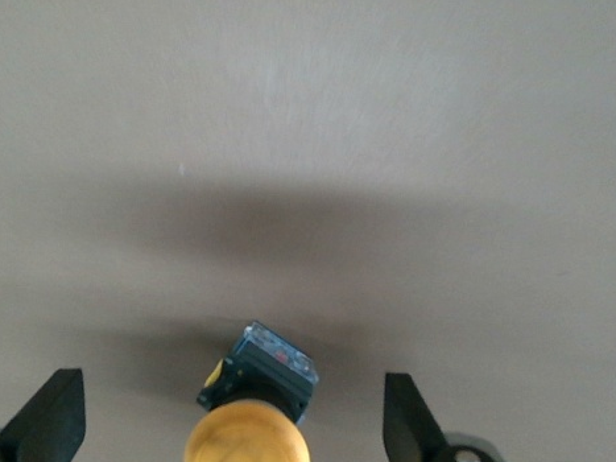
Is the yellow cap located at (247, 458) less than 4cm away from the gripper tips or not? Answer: Yes.
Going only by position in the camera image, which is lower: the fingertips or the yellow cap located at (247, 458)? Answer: The yellow cap located at (247, 458).
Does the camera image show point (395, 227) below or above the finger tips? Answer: Above.
